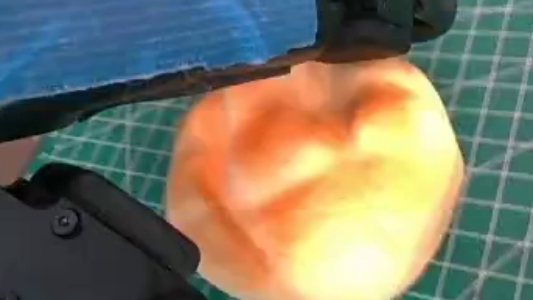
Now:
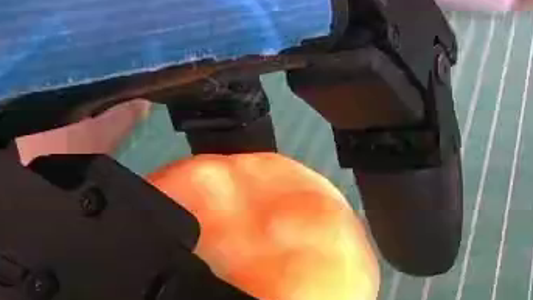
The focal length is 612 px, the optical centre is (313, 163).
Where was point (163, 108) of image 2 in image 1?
out of view
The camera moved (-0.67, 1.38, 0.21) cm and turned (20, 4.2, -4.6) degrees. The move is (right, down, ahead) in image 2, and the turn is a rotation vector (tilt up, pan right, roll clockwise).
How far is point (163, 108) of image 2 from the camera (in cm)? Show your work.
In image 1: out of view, so can't triangulate
Depth ≈ 29.4 cm
